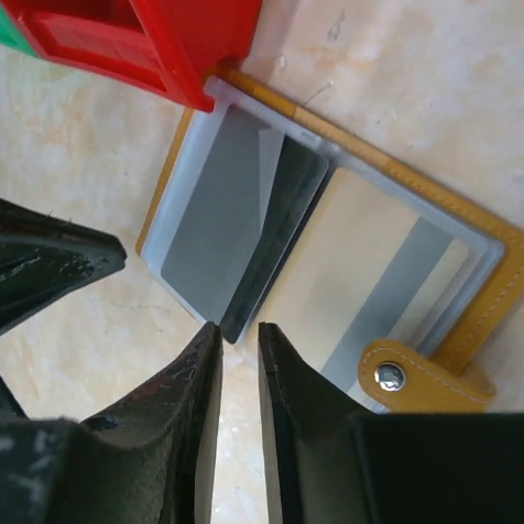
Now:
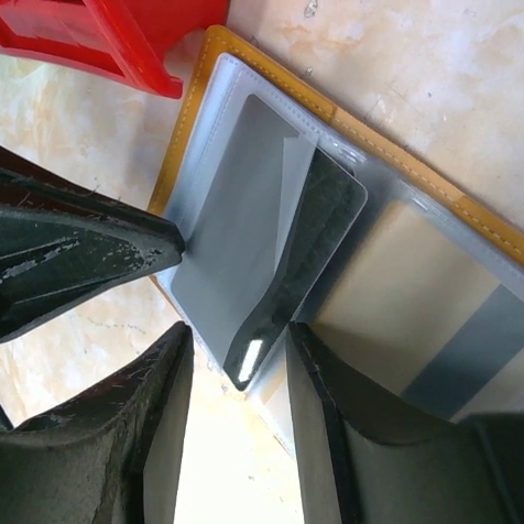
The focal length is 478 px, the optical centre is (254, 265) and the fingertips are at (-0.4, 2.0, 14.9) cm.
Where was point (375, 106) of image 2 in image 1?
[387, 113]
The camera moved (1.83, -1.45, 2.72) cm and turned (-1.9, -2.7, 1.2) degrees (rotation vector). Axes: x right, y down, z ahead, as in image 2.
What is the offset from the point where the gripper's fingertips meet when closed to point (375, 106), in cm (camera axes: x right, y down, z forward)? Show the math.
In image 1: (387, 113)
Lens distortion: small
With the camera's turn undone = (387, 113) rotated by (1.9, 2.7, -1.2) degrees = (410, 90)
Disparity in x = 410 - 375 = 35 px
Pixels from centre = 410 - 254 = 156 px
Depth = (focal length * move right - pixels from centre * move ahead) / disparity = (478 * 1.83 - 156 * 2.72) / 35 = (874.74 - 424.32) / 35 = 450.42 / 35 = 12.9 cm
Right of the camera = (x - centre x) * depth / focal length = (375 - 254) * 12.9 / 478 = 3.3 cm
Down from the camera = (y - centre y) * depth / focal length = (106 - 265) * 12.9 / 478 = -4.3 cm
Offset = (right, down, depth) - fingertips = (3.3, -4.3, 12.9) - (-0.4, 2.0, 14.9) = (3.7, -6.3, -2.0) cm
Between the fingers? no
